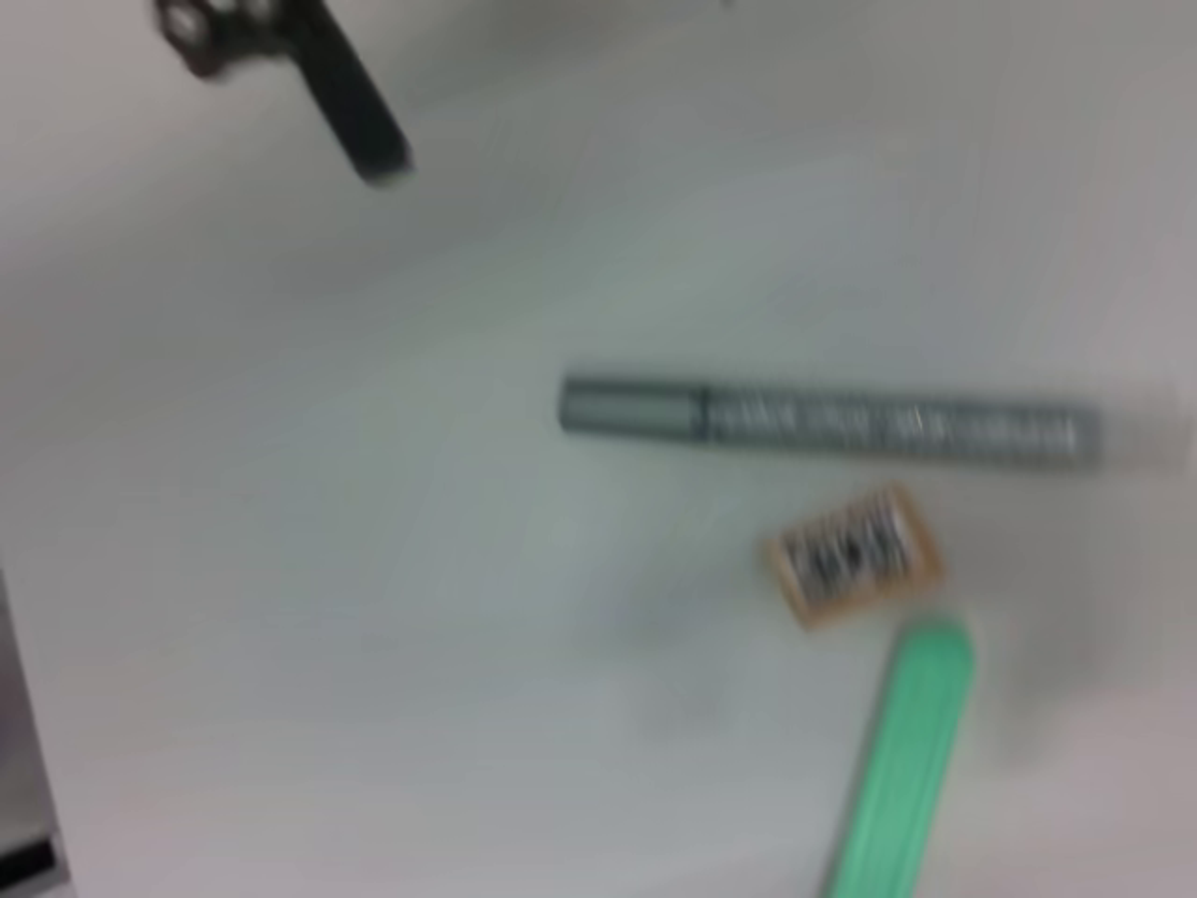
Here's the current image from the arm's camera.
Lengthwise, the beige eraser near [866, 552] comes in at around 0.03 m.
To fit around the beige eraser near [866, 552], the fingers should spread 0.02 m.
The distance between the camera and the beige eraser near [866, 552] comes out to 0.23 m.
